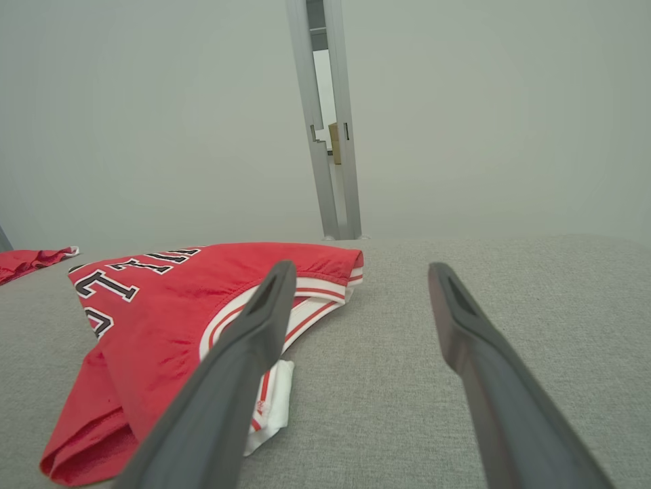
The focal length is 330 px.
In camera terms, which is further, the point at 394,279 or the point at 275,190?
the point at 275,190

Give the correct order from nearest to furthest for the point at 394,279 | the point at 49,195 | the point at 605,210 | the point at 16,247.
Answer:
the point at 394,279
the point at 605,210
the point at 49,195
the point at 16,247

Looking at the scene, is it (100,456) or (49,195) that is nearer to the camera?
(100,456)

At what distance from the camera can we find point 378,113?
2.240 feet

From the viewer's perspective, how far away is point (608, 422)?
19.6cm

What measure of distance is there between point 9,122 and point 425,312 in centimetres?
111.2

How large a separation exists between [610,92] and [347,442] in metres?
0.77

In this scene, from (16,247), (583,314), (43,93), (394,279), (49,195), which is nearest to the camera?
(583,314)

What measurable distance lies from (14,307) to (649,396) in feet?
2.19

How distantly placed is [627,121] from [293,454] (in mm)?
817

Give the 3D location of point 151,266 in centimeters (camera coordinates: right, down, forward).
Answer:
(-15.5, 2.0, 30.9)

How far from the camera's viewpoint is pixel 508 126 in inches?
25.32

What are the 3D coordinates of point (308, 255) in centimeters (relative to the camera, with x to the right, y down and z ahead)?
(-1.5, 1.0, 32.2)

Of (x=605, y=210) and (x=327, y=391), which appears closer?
(x=327, y=391)

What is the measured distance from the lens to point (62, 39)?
739 millimetres

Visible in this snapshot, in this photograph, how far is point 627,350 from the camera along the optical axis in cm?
24.2

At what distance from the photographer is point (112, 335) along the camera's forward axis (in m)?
0.27

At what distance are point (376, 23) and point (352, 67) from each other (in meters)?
0.09

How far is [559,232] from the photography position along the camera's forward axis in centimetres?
71.8

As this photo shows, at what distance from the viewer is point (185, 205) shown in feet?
2.87

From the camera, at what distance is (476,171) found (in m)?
0.69

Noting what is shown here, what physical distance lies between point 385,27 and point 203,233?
64.7 cm

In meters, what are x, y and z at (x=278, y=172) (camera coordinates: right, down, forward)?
(-0.108, -0.167, 0.789)
